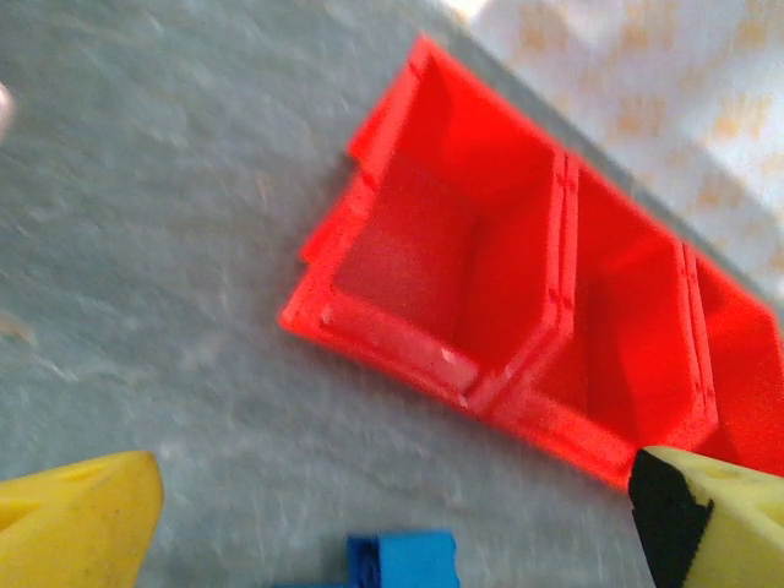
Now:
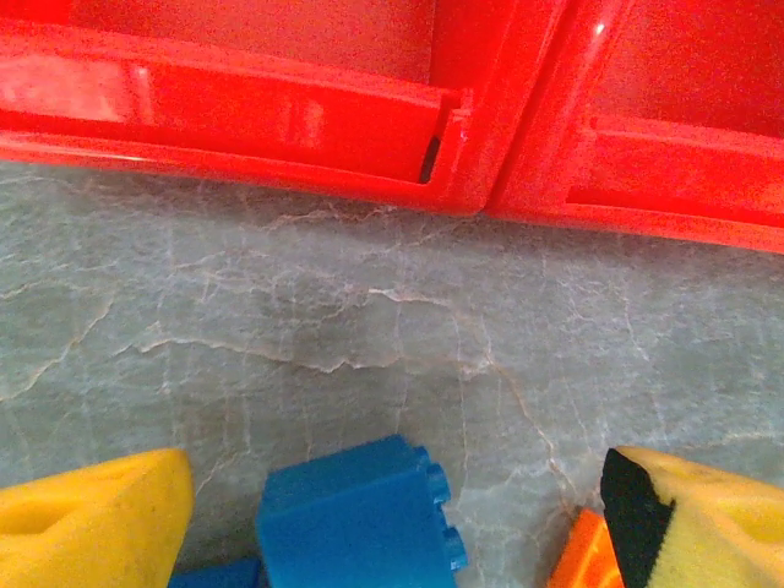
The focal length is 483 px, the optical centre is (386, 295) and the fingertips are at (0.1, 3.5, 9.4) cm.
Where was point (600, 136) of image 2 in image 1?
[531, 397]
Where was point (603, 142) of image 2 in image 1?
[531, 400]
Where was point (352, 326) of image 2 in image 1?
[400, 463]
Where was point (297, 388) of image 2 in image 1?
[370, 491]
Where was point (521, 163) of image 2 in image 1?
[502, 400]
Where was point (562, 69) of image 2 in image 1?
[528, 367]
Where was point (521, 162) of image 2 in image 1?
[502, 399]
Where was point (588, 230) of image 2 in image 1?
[519, 437]
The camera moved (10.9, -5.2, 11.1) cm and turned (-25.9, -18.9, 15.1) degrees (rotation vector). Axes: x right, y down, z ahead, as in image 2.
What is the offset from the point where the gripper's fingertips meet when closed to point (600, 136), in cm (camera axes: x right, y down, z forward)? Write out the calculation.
Same point in image 1: (531, 397)
Lens distortion: small
Without the rotation = (531, 397) rotated by (25.9, 18.9, -15.1) degrees = (736, 97)
Shift in x = 736 − 600 = 136 px
Pixels from centre = 736 − 386 = 350 px
Depth = (focal length × move right − pixels from centre × move ahead) / shift = (483 × 10.9 − 350 × 11.1) / 136 = (5264.7 − 3885) / 136 = 1379.7 / 136 = 10.1 cm
Right of the camera = (x − centre x) × depth / focal length = (600 − 386) × 10.1 / 483 = 4.5 cm
Down from the camera = (y − centre y) × depth / focal length = (136 − 295) × 10.1 / 483 = -3.3 cm
Offset = (right, down, depth) − fingertips = (4.5, -3.3, 10.1) − (0.1, 3.5, 9.4) = (4.4, -6.8, 0.7) cm
Between the fingers? no
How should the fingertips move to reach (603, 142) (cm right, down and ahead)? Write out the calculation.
Same point in image 1: (531, 400)
Lens distortion: small
Without the rotation = (531, 400) rotated by (25.9, 18.9, -15.1) degrees = (736, 101)
Shift in x = 736 − 603 = 133 px
Pixels from centre = 736 − 386 = 350 px
Depth = (focal length × move right − pixels from centre × move ahead) / shift = (483 × 10.9 − 350 × 11.1) / 133 = (5264.7 − 3885) / 133 = 1379.7 / 133 = 10.4 cm
Right of the camera = (x − centre x) × depth / focal length = (603 − 386) × 10.4 / 483 = 4.7 cm
Down from the camera = (y − centre y) × depth / focal length = (142 − 295) × 10.4 / 483 = -3.3 cm
Offset = (right, down, depth) − fingertips = (4.7, -3.3, 10.4) − (0.1, 3.5, 9.4) = (4.6, -6.8, 1.0) cm
Between the fingers? no
